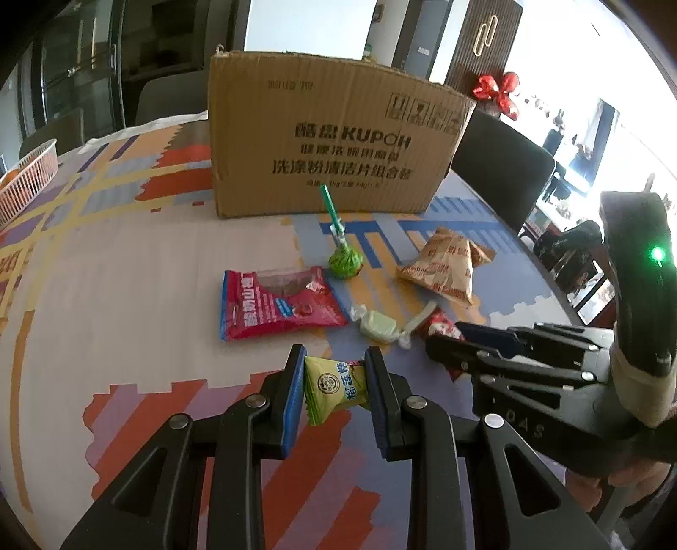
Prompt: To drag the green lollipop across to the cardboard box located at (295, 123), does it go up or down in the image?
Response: Up.

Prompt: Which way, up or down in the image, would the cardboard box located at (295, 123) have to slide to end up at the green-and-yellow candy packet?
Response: Down.

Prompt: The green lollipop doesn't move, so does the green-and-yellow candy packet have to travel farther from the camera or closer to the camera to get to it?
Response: Farther.

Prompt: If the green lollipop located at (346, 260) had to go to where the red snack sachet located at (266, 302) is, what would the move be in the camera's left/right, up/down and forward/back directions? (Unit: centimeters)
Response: Left: 5 cm, down: 3 cm and back: 3 cm.

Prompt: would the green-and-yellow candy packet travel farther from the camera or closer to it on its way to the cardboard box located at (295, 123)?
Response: Farther.

